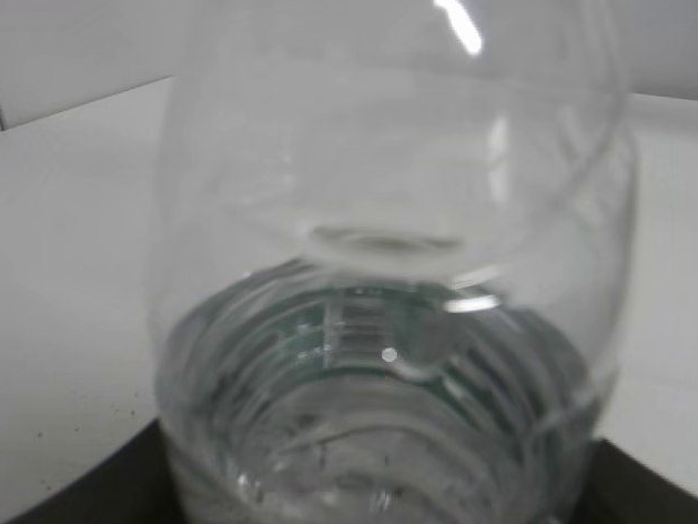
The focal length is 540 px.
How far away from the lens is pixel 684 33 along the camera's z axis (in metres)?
0.49

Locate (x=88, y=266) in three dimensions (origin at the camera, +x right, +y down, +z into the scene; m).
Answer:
(-0.113, 0.002, 0.239)

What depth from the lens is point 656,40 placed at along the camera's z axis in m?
0.49

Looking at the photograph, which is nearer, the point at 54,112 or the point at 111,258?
the point at 111,258

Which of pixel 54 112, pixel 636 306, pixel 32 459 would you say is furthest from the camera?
pixel 54 112

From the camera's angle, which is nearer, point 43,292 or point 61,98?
point 43,292

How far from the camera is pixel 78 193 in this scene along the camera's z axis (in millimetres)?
289

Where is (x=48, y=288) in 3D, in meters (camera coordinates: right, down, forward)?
(-0.122, 0.010, 0.224)

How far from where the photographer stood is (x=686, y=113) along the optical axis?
503 millimetres

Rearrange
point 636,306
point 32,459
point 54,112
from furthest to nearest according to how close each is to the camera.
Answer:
point 54,112
point 636,306
point 32,459

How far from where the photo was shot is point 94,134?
0.35 m

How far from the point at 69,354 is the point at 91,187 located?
132 millimetres

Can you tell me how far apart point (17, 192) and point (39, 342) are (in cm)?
12.2

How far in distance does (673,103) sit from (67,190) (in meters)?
0.53

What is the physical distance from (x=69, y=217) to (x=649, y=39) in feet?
1.65

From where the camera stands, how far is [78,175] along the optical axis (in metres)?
0.30

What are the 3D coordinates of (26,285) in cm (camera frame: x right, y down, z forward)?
(-13.1, 1.0, 22.4)

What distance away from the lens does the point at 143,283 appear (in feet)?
0.77

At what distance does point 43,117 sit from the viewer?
39.7 cm

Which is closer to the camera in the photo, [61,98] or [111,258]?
[111,258]

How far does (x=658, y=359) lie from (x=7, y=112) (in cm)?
41.2

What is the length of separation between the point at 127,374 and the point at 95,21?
33.2cm

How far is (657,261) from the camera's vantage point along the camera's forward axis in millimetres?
254
